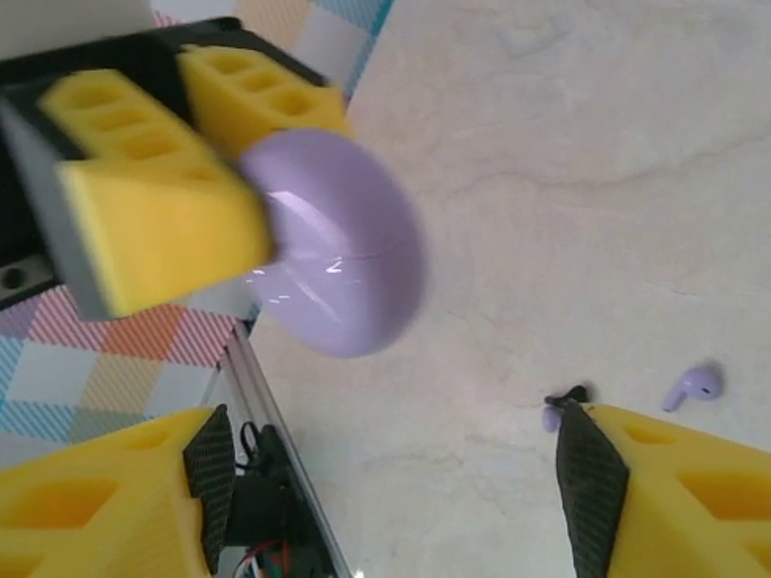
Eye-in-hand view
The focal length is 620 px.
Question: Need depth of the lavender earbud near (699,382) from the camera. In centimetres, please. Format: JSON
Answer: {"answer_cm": 30.6}

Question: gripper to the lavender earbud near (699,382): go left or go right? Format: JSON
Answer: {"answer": "right"}

